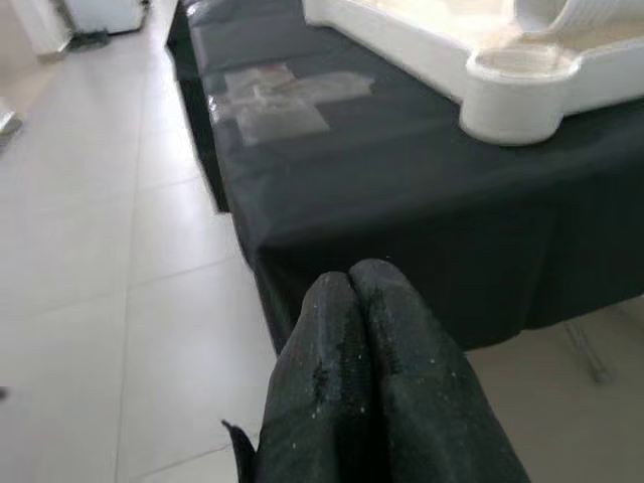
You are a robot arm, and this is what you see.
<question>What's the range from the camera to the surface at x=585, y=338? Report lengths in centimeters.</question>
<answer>~91.5 cm</answer>
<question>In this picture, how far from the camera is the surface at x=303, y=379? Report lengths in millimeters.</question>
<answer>~63 mm</answer>
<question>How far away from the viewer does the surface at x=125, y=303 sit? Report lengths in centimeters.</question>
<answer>~112.3 cm</answer>
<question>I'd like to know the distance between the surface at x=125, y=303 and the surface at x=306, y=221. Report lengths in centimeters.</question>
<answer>~106.8 cm</answer>
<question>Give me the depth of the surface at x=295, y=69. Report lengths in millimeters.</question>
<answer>~400 mm</answer>
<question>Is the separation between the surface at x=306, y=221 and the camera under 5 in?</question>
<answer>No</answer>
